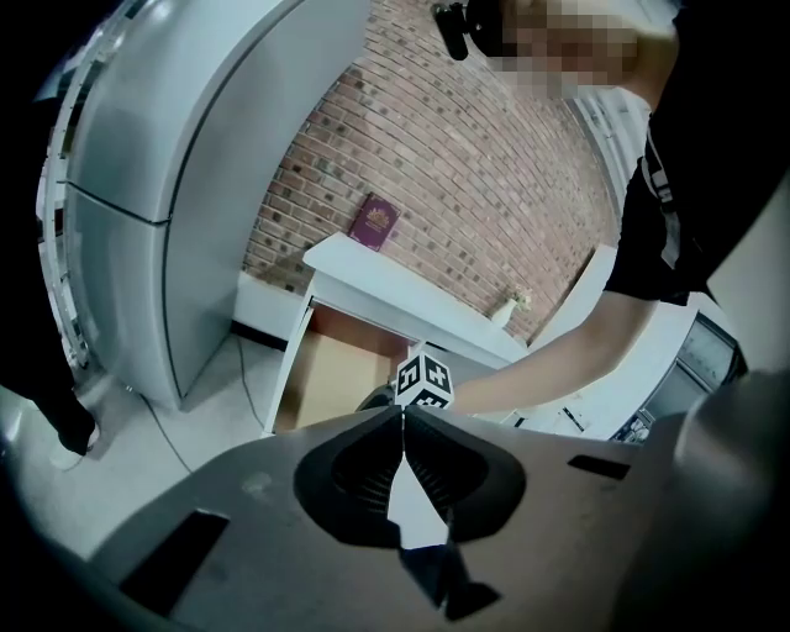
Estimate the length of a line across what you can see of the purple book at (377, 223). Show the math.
Real span ≈ 16.3 cm
Opposite edges: (358, 213), (391, 231)
Apparent span = √((391 - 358)² + (231 - 213)²) = 38 px
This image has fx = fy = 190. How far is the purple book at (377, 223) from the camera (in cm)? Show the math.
Depth = focal length · real span / apparent span = 190 · 16.3 / 38 = 81.5 cm
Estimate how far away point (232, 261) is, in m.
0.583
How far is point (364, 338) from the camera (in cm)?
50.8
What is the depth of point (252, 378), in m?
0.728
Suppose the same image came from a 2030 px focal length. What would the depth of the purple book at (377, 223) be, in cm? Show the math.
Depth = focal length · real span / apparent span = 2030 · 16.3 / 38 = 870.8 cm
